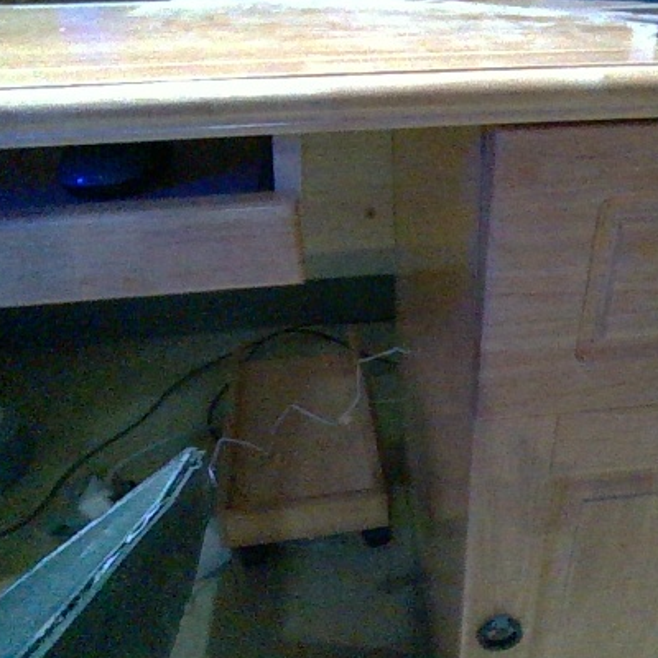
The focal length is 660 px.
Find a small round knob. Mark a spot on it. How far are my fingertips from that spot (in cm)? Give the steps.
Where the fingertips would meet: pixel (468, 475), depth ≈ 10.0 cm
Small round knob: pixel (500, 634), depth ≈ 57.6 cm
Forward = object depth - fingertip depth = 57.6 - 10.0 = 47.6 cm
Right of the fingertips ≈ 6.6 cm
Down from the fingertips ≈ 24.8 cm
Straight-line distance = √(forward² + right² + down²) = √(47.6² + 6.6² + 24.8²) = 54.1 cm
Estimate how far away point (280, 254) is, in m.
0.354
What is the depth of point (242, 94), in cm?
30.6
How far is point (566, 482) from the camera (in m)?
0.486
